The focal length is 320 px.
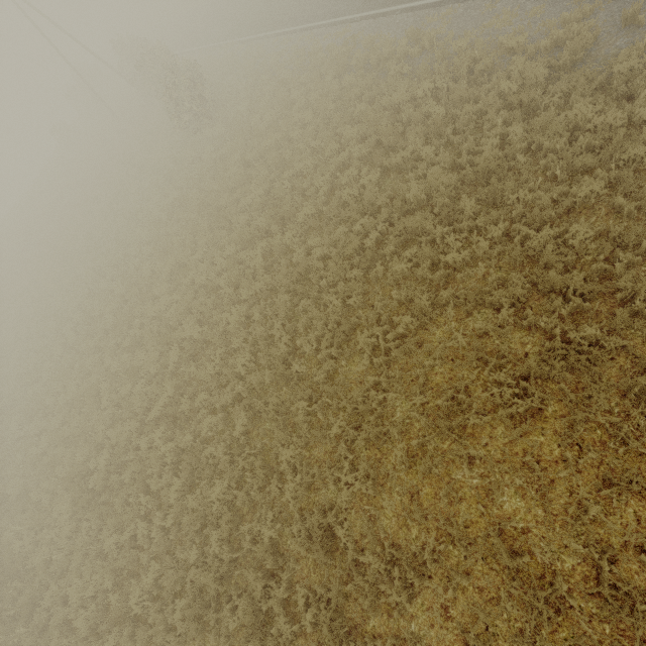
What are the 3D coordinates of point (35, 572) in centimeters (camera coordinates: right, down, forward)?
(-915, 796, 1029)

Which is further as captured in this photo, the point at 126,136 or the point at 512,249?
the point at 126,136

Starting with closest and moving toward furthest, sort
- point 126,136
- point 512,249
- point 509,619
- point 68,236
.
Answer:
point 509,619 < point 512,249 < point 68,236 < point 126,136

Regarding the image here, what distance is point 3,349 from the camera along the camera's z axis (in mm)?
19047

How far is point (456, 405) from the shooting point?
21.7 ft

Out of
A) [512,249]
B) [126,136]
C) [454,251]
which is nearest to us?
[512,249]

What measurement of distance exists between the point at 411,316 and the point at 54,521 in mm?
13335

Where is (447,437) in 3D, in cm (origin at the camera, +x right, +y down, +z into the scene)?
(240, 221, 623)

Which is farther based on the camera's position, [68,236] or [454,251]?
[68,236]

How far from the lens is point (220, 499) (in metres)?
7.85

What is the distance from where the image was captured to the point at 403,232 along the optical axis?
862 cm

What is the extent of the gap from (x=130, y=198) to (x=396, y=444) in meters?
21.2

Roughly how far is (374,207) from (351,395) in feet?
18.8

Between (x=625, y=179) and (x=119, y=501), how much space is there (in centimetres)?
1469

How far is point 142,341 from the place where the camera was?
42.2ft

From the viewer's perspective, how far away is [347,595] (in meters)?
6.13

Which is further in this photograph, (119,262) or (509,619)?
(119,262)

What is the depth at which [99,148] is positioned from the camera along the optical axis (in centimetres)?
2966

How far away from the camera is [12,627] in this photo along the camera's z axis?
31.0 feet
